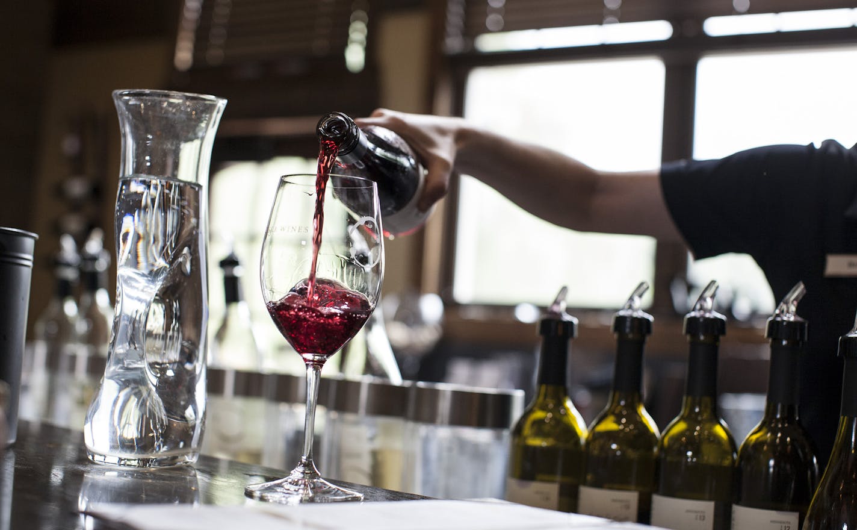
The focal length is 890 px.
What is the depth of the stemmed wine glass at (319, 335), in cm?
69.2
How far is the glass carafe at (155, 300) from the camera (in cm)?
76.6
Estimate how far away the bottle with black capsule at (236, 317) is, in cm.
124.3
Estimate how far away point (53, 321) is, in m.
1.378
